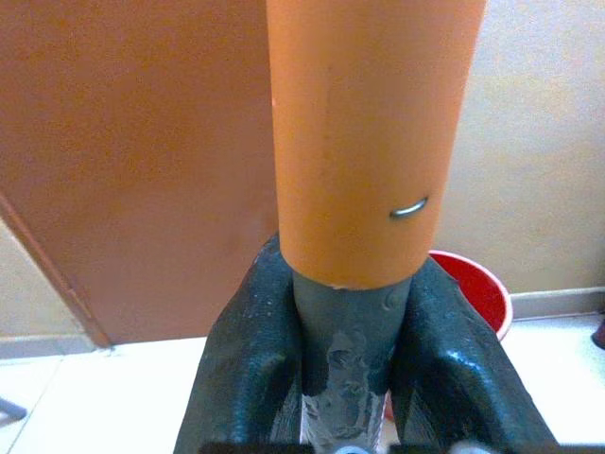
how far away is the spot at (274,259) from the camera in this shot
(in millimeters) 73 millimeters
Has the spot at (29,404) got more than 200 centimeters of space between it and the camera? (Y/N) N
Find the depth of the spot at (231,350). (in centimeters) 5.9 centimeters
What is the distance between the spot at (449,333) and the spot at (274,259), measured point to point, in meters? 0.033 meters
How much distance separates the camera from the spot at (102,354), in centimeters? 99.7 centimeters
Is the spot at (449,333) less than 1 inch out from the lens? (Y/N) N
